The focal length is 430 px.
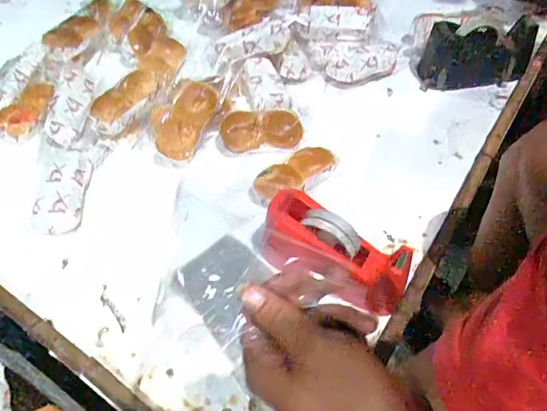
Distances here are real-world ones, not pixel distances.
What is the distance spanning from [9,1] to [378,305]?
4.238 ft

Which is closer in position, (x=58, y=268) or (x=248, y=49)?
(x=58, y=268)

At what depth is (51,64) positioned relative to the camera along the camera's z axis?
2.994ft

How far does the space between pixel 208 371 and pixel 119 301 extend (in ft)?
0.52

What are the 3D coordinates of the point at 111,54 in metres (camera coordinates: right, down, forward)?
(-0.374, -0.347, 1.001)

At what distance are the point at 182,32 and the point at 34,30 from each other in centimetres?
41.2

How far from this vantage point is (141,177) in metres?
0.76

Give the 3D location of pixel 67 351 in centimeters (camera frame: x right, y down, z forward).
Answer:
(-25.8, 18.2, 54.4)

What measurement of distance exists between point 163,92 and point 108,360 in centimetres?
49.4

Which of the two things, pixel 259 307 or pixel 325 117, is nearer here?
pixel 259 307

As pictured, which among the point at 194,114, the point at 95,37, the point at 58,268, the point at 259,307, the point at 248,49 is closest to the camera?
the point at 259,307

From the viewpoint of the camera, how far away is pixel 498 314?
10.80 inches

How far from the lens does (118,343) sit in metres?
0.56

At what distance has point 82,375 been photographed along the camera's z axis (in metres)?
0.53

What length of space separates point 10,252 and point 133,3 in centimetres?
71.0

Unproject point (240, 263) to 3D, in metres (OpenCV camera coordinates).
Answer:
(-0.048, 0.083, 0.627)

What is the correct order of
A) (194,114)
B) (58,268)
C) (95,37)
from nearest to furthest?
1. (58,268)
2. (194,114)
3. (95,37)

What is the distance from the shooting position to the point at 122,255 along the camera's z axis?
651 millimetres

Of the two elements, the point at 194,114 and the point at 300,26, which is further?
the point at 300,26

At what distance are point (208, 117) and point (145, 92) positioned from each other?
5.14 inches

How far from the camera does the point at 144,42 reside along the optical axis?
0.94m

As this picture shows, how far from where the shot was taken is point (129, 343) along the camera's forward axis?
55.8cm

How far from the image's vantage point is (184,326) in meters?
0.58
